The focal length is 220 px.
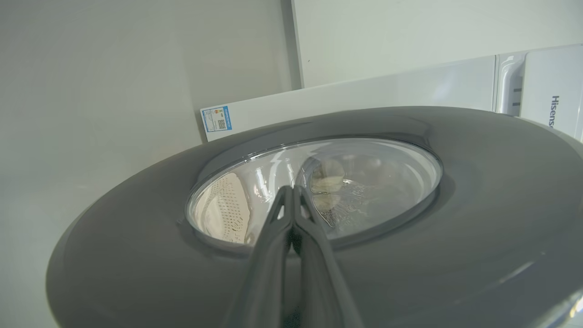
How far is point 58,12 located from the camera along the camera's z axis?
408 mm

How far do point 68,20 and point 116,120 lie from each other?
21.6cm

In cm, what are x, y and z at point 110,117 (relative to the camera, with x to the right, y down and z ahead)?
(-39.9, -9.1, 47.8)

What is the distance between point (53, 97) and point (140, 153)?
0.613ft

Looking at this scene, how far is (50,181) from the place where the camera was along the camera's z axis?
0.385 meters

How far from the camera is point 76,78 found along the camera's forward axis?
0.430 meters

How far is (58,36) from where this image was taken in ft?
1.338

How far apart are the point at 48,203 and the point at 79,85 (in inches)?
9.36

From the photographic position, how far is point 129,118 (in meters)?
0.511

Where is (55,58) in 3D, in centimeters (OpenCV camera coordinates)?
(-45.5, -19.4, 40.2)

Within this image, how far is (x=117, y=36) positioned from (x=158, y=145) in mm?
271

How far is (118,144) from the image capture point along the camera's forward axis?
19.20 inches

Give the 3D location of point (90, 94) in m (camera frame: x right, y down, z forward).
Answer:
(-0.422, -0.136, 0.451)

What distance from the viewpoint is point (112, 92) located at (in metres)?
0.485

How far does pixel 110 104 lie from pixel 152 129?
100mm

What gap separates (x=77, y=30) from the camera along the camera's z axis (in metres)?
0.434

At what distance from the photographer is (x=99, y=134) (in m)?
0.459
